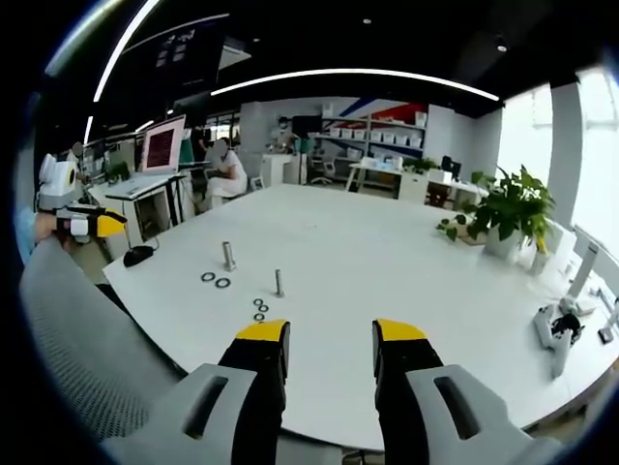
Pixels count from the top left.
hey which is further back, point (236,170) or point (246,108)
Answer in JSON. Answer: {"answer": "point (246,108)"}
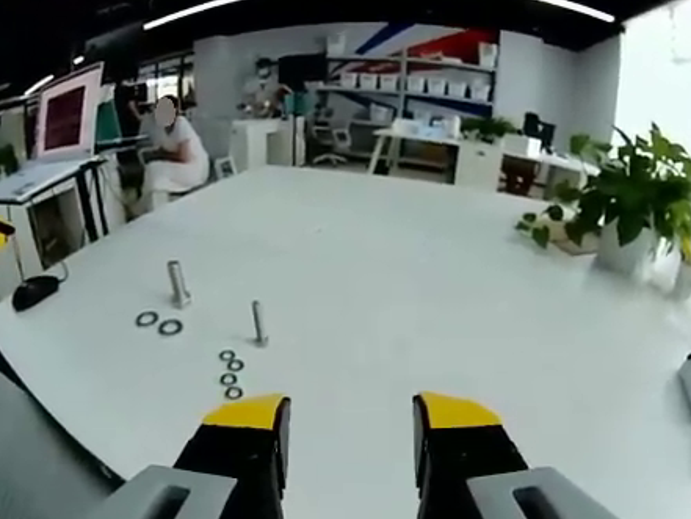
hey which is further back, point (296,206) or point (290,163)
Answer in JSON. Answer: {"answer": "point (290,163)"}
